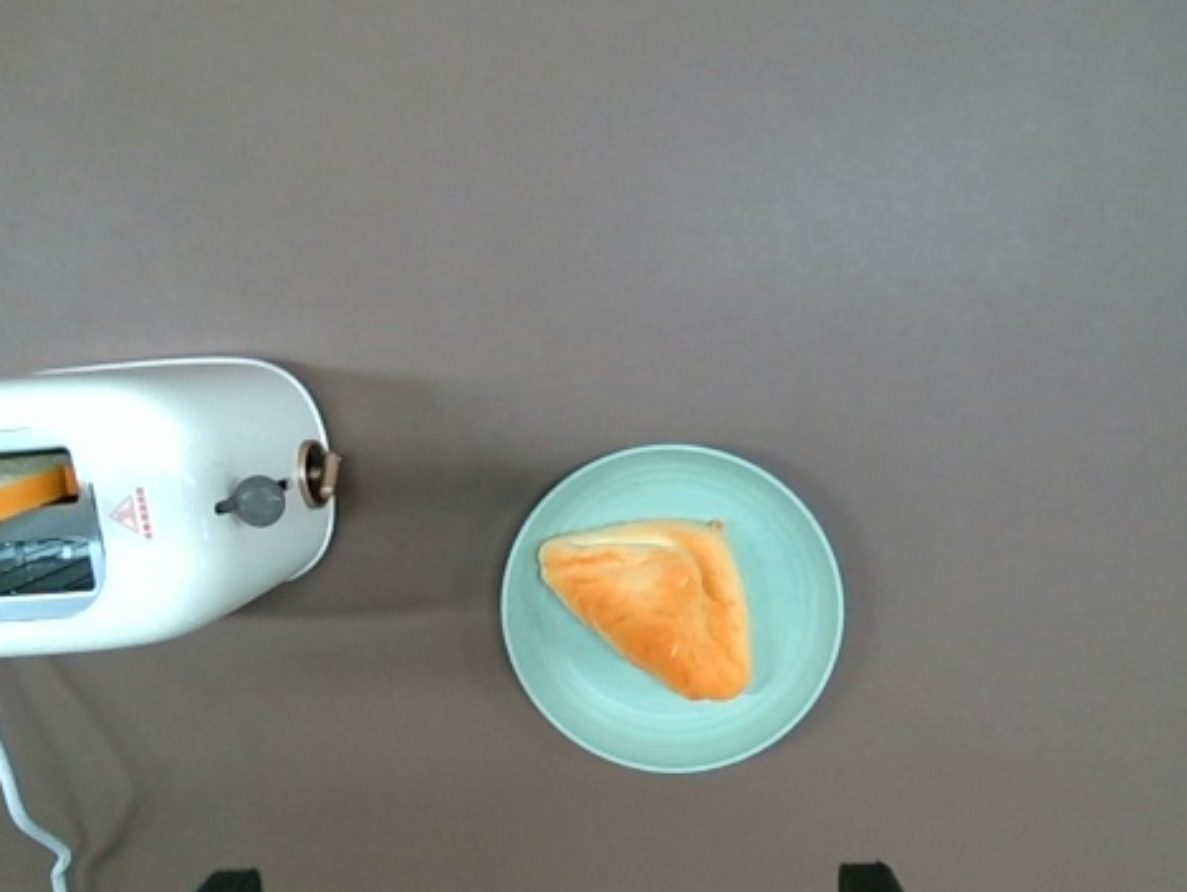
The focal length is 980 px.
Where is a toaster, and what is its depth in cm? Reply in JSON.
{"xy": [203, 463], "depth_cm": 44.3}
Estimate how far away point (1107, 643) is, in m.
0.573
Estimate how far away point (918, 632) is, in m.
0.581
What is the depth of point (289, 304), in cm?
57.4
